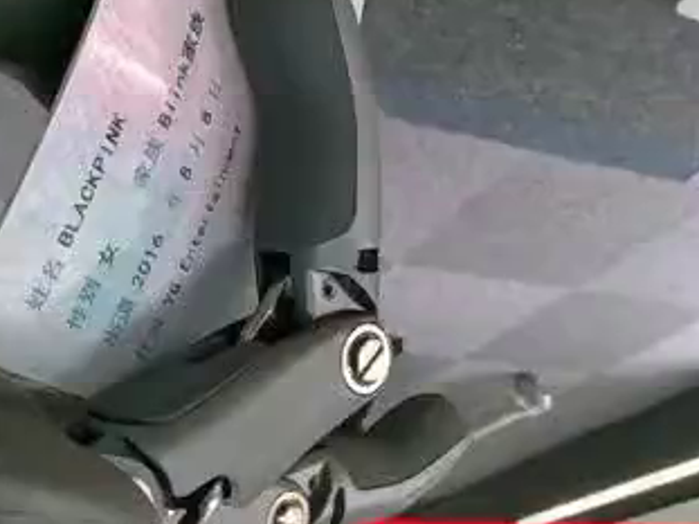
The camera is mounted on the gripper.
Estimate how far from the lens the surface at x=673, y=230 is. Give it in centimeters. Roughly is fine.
231 cm
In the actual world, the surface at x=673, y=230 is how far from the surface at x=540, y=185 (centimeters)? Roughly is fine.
47 cm
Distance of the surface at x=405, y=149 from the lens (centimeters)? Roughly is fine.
181 cm
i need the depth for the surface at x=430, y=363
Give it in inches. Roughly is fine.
118 in
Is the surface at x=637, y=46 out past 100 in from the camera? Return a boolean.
False
